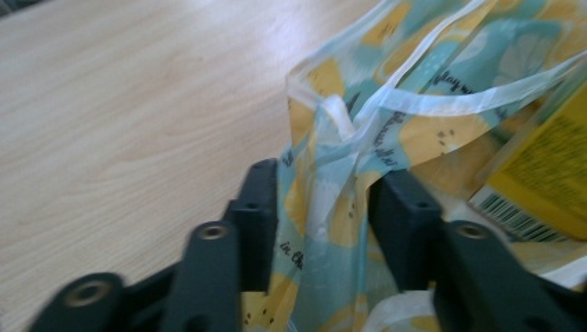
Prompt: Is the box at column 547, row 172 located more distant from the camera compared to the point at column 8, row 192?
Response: no

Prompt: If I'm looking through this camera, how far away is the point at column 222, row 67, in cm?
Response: 22.7 cm

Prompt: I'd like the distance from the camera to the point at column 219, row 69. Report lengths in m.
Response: 0.225 m

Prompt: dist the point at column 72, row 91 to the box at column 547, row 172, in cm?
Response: 29.0 cm

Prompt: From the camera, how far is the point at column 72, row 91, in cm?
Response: 22.4 cm

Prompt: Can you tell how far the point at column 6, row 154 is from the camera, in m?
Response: 0.197 m

